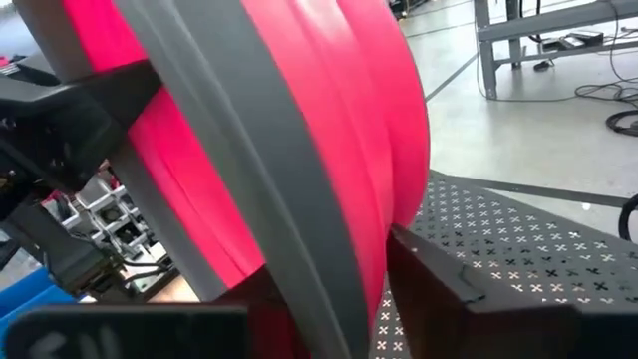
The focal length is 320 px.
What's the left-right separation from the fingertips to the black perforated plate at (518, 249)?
Right by 140 mm.

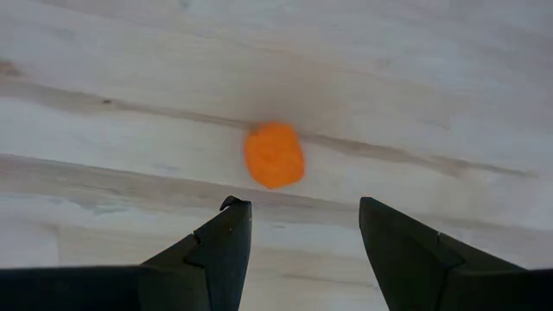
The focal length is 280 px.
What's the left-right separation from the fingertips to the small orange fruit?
Left by 13 mm.

